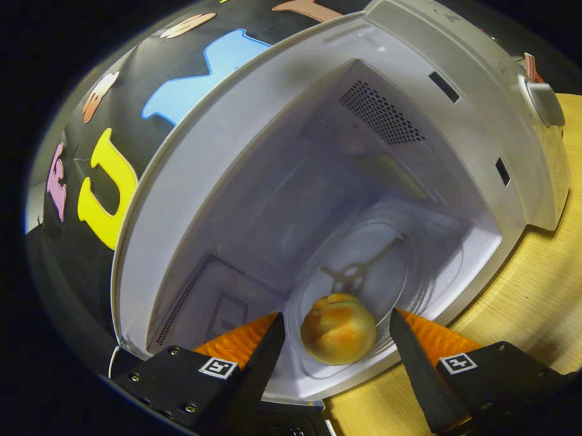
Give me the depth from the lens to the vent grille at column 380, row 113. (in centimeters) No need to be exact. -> Roughly 11 cm
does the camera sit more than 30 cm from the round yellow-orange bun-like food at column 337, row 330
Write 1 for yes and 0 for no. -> 0
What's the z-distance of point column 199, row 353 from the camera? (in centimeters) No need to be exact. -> Roughly 7 cm
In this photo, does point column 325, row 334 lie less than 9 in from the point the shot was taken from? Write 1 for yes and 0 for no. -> 1
